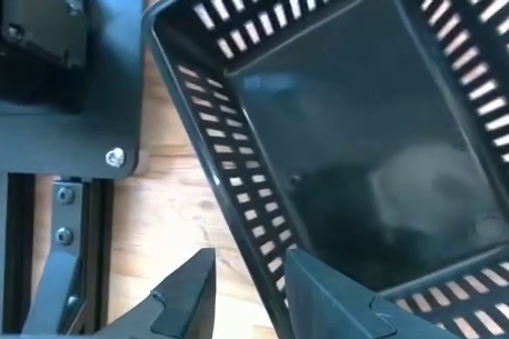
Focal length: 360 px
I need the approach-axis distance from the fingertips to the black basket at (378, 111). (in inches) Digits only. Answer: 2.8
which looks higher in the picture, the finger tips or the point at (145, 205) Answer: the point at (145, 205)
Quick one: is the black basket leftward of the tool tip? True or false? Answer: false
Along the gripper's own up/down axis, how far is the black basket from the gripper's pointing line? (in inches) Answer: up 1.5
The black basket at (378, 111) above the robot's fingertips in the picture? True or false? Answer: true
